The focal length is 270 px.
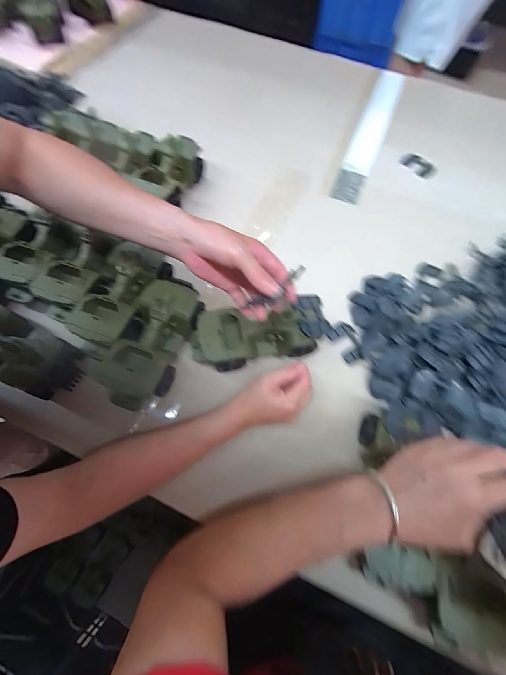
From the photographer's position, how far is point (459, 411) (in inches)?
15.00

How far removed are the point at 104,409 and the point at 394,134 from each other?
1.165m

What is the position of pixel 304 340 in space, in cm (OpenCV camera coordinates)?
(7.3, 0.5, 38.0)

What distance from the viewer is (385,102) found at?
0.890 meters

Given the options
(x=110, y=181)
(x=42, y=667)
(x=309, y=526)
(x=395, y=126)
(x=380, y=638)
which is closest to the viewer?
(x=309, y=526)

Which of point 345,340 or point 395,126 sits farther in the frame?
point 395,126

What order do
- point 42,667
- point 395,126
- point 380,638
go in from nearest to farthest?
point 380,638, point 42,667, point 395,126

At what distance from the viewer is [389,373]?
413mm

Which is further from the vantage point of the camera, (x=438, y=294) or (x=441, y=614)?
(x=438, y=294)

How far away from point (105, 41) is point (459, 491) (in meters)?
1.226

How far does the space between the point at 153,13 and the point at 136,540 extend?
1.655 meters

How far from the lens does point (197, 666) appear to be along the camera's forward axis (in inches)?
7.20

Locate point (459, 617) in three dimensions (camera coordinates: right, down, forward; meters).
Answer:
(0.205, 0.278, 0.271)

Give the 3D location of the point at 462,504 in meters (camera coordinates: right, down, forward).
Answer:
(0.172, 0.136, 0.223)

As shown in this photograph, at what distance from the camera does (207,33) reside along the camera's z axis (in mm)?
861

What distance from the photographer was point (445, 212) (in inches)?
22.94

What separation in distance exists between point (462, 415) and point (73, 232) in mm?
653

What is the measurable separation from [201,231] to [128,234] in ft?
0.300

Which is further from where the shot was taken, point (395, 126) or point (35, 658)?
point (395, 126)

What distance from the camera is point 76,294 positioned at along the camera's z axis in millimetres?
392

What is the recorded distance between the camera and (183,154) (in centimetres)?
51.9

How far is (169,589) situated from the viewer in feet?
0.786

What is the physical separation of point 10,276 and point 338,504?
0.513 metres
